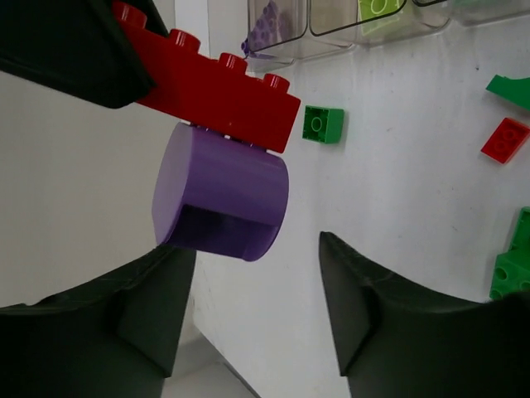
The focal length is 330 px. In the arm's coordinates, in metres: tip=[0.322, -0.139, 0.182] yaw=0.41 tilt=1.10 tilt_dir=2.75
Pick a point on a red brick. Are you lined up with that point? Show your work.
Red brick: at (216, 92)
Spot straight below the gripper: (436, 198)
Offset right in the image ~ 0.029 m (as if seen from straight overhead; perspective puts the point's pixel left of the landing spot)
Offset up in the image ~ 0.059 m
Image right, in the arm's axes = (cos(yaw), sin(yaw)) = (cos(0.41), sin(0.41)) = (0.917, 0.399)
Image up, in the arm's axes = (-sin(yaw), cos(yaw)) = (-0.399, 0.917)
Move = offset right * image right + offset up * image up = 0.029 * (0.917, 0.399) + 0.059 * (-0.399, 0.917) = (0.003, 0.066) m
Goal = tip + move = (0.322, -0.139) + (0.003, 0.066) = (0.325, -0.073) m
Length of the move = sqrt(0.003**2 + 0.066**2) = 0.066 m
Lined up (within 0.02 m)? 0.066 >= 0.02, so no
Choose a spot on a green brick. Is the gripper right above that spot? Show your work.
Green brick: at (322, 124)
Spot straight below the gripper: (436, 198)
Offset right in the image ~ -0.099 m
Offset up in the image ~ 0.057 m
Image right, in the arm's axes = (cos(yaw), sin(yaw)) = (cos(0.41), sin(0.41)) = (0.917, 0.399)
Image up, in the arm's axes = (-sin(yaw), cos(yaw)) = (-0.399, 0.917)
Move = offset right * image right + offset up * image up = -0.099 * (0.917, 0.399) + 0.057 * (-0.399, 0.917) = (-0.114, 0.013) m
Goal = tip + move = (0.322, -0.139) + (-0.114, 0.013) = (0.208, -0.126) m
Length of the move = sqrt((-0.114)**2 + 0.013**2) = 0.115 m
Lined up (within 0.02 m)? 0.115 >= 0.02, so no
